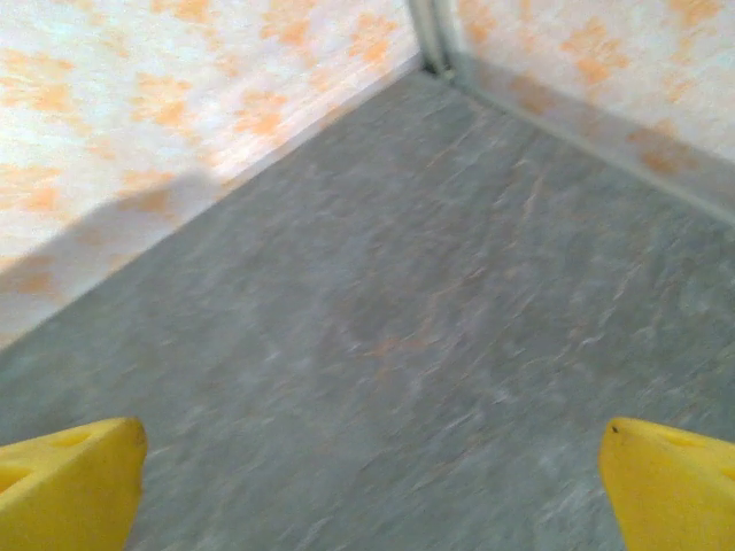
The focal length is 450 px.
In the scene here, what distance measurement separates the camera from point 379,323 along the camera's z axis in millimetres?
308

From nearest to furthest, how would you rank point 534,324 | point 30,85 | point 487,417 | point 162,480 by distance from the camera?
point 487,417
point 534,324
point 162,480
point 30,85

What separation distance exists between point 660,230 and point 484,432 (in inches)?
6.61

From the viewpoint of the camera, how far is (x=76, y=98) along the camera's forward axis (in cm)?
38.1

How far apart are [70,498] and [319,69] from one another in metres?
0.471

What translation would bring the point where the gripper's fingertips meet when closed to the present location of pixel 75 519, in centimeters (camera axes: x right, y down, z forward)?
(-4.9, 0.5, -2.1)

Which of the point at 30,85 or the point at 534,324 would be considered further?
the point at 30,85

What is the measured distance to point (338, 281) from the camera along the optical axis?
1.125 feet

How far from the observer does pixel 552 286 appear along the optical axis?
28.0 cm

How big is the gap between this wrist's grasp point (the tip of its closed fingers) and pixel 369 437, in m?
0.181

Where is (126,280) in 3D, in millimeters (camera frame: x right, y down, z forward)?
(-241, 9, 438)

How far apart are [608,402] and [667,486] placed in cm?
17.6

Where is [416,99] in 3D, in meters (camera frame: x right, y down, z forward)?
(0.044, -0.174, 0.451)

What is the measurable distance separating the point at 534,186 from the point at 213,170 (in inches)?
12.81

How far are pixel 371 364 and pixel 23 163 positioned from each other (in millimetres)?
355

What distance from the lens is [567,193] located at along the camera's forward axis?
31.8 cm

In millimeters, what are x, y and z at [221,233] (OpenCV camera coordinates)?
(-145, -37, 429)

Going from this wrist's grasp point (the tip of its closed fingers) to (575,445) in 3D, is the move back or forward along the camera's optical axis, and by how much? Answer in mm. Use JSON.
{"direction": "forward", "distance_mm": 131}

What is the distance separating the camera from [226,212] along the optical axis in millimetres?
446

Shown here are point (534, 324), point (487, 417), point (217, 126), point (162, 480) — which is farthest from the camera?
point (217, 126)

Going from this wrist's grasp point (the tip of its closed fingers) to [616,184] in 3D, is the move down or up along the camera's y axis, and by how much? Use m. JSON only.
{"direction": "up", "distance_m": 0.096}

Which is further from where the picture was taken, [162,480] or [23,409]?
[23,409]

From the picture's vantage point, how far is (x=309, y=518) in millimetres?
248

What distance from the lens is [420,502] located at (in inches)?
9.18

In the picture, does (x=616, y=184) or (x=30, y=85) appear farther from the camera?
(x=30, y=85)

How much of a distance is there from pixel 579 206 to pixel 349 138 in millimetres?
235

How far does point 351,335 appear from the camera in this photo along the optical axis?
1.015 ft
